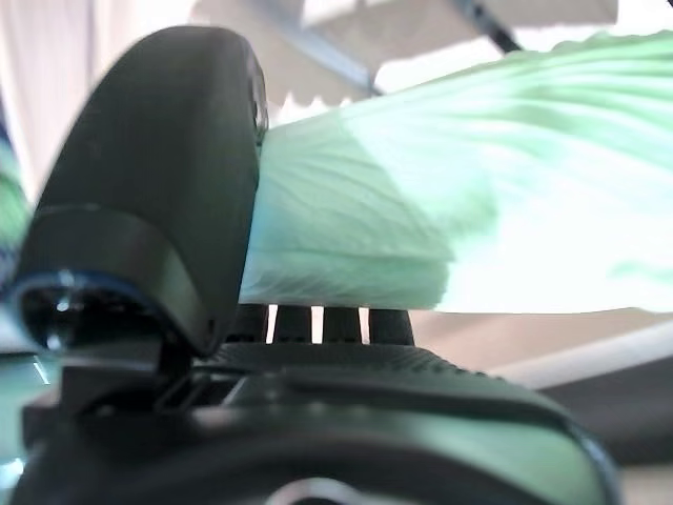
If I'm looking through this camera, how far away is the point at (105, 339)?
50 millimeters
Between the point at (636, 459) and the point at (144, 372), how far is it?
283 millimeters
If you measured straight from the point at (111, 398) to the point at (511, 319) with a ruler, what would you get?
289 millimeters
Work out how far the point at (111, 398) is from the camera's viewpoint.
49 millimeters
